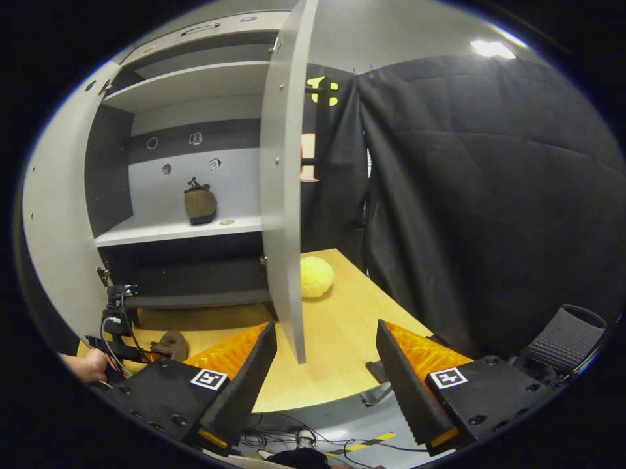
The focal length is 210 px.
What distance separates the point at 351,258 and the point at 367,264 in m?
0.105

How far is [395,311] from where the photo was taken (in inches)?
24.29

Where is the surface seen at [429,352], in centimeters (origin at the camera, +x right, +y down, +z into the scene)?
(6.4, 7.5, 8.5)

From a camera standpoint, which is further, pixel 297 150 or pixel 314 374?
pixel 314 374

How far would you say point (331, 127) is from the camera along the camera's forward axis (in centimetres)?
104.5

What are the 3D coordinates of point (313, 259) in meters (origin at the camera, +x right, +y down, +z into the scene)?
(0.001, 0.102, 0.737)

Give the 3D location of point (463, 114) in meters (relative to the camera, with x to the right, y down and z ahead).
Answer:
(0.596, -0.566, 0.540)

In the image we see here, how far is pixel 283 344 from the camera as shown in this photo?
0.491 m

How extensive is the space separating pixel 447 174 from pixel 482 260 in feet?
1.391

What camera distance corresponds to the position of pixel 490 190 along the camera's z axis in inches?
21.61

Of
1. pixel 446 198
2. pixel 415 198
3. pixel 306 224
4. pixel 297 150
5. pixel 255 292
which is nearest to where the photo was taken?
pixel 297 150

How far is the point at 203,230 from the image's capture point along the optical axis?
409 millimetres

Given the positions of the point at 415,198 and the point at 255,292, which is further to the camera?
the point at 415,198

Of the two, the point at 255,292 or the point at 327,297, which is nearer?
the point at 255,292

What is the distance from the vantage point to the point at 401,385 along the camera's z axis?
0.240ft

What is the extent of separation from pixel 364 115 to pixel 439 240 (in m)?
0.904

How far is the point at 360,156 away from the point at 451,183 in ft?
1.848

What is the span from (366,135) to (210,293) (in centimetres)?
115.4

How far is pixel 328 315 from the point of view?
614mm

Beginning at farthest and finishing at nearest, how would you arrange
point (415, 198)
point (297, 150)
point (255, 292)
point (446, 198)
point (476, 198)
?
point (415, 198) → point (446, 198) → point (476, 198) → point (255, 292) → point (297, 150)

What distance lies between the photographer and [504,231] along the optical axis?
0.523 meters

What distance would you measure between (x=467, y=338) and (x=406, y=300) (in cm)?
42.2

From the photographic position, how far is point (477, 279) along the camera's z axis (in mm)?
639
